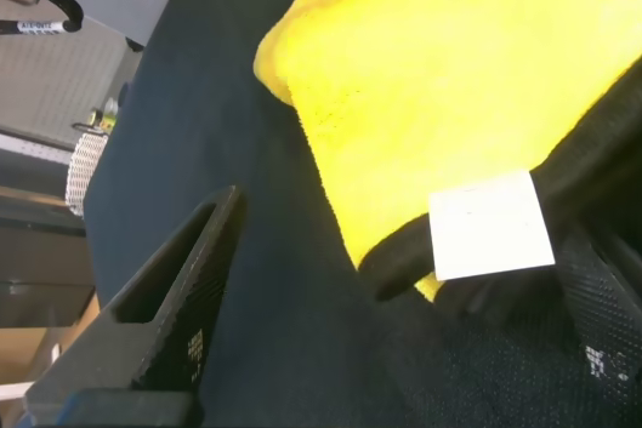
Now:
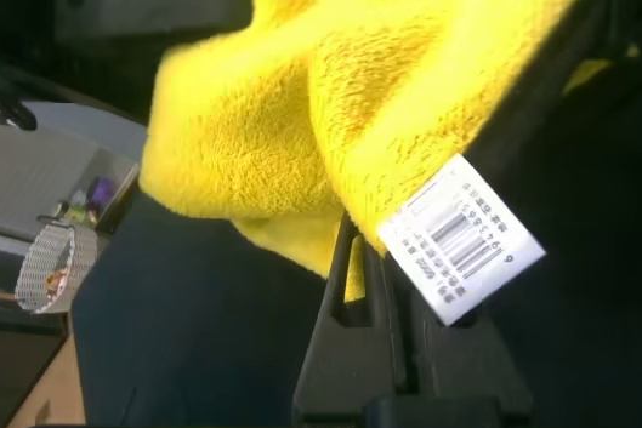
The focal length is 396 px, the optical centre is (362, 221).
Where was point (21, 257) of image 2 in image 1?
[66, 166]
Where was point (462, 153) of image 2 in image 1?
moved
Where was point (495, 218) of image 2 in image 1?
moved
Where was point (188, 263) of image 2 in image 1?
[185, 151]
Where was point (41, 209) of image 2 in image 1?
[78, 117]
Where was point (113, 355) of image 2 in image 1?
[119, 257]
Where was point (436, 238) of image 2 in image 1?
moved
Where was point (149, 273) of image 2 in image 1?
[147, 166]
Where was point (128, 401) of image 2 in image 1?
hidden
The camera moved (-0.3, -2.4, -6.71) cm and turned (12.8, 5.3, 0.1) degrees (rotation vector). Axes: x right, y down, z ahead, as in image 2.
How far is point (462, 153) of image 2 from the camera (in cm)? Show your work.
Match in image 1: it moved, so can't triangulate
Estimated depth ≈ 8.5 cm
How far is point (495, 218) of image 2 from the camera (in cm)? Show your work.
Match in image 1: it moved, so can't triangulate
Estimated depth ≈ 7.5 cm
